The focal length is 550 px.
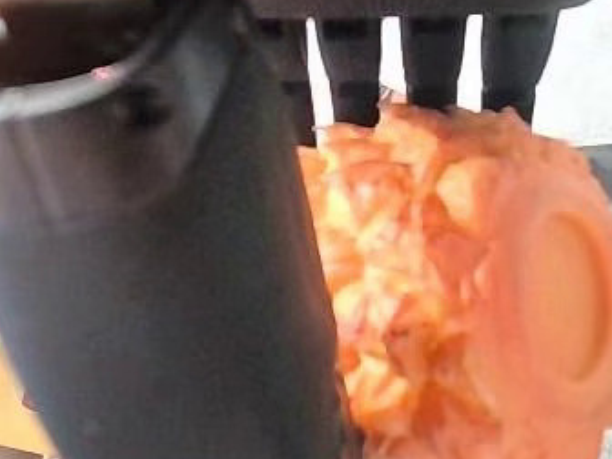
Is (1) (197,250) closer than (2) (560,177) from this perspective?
Yes

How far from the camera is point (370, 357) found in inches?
3.67

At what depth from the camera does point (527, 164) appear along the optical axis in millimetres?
100

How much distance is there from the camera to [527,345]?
96 mm

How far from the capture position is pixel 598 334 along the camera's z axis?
4.15 inches

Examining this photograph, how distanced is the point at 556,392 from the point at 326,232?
0.052 metres

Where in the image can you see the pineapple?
(461, 299)

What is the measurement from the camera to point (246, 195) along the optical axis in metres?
0.055

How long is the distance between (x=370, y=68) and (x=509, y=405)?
71mm

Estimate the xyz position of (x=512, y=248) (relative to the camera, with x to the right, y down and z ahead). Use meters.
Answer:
(0.037, 0.003, 0.095)

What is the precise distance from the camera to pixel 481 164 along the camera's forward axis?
0.319ft

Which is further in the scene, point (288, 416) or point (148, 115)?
point (288, 416)

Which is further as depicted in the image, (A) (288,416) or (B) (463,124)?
(B) (463,124)

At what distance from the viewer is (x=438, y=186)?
100mm

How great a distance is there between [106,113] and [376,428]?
0.230 ft

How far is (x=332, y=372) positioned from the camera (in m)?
0.076

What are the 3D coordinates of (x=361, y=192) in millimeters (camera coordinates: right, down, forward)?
(11, -7, 106)

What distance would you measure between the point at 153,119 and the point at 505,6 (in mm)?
50
